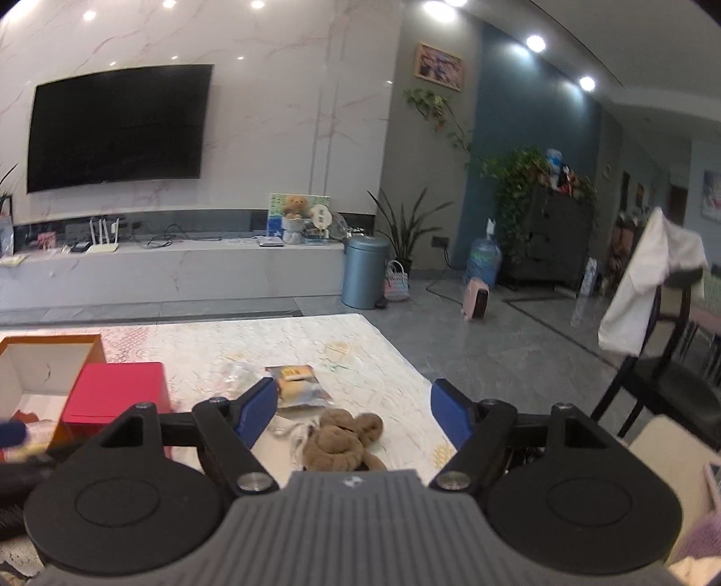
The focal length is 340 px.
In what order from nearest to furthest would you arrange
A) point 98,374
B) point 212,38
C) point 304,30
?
point 98,374
point 212,38
point 304,30

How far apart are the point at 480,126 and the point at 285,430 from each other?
2.667 m

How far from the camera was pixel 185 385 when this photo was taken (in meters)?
0.515

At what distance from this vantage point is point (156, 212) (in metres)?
1.698

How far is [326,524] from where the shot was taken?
0.157 feet

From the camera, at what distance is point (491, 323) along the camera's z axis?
1985 millimetres

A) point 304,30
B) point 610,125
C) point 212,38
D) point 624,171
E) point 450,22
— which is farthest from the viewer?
point 624,171

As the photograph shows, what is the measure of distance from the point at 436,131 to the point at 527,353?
164.9cm

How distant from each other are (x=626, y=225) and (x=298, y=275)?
454.5 centimetres

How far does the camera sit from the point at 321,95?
1.802 m

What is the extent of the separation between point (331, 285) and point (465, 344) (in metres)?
0.874

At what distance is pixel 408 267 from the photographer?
2.231 meters

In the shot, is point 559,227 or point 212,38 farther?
point 559,227

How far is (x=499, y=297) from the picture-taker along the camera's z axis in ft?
8.127

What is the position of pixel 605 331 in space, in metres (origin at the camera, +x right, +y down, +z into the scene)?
(0.676, 0.073, 0.736)

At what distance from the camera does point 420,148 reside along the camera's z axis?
2198 mm

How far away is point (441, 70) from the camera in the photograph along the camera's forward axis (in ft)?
6.565

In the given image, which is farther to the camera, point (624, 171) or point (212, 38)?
point (624, 171)

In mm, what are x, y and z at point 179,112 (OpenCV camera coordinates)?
(-974, -1048, 1441)

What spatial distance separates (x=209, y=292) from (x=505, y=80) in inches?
110.56

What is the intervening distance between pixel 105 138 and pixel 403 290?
2041 millimetres

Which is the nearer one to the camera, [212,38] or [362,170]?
[212,38]

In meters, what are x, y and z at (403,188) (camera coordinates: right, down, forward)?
(0.326, -0.814, 2.277)
